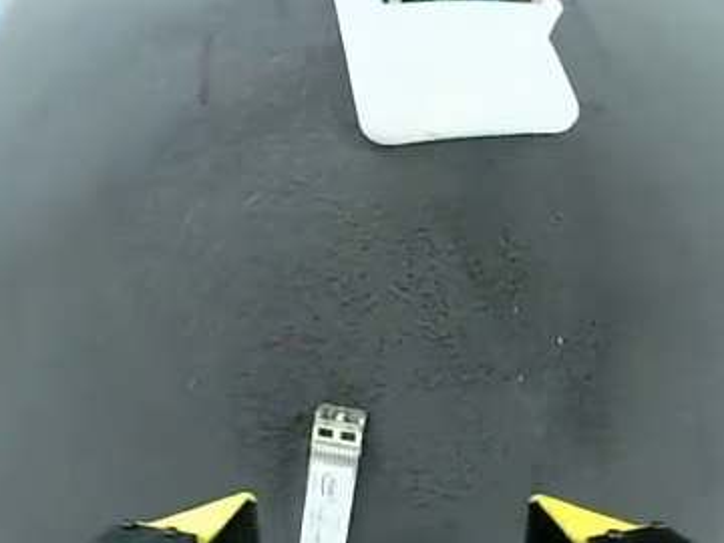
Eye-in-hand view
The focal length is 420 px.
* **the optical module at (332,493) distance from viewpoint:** 10.9 cm
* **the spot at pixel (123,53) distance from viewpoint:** 16.0 cm
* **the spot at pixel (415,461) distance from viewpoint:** 11.8 cm
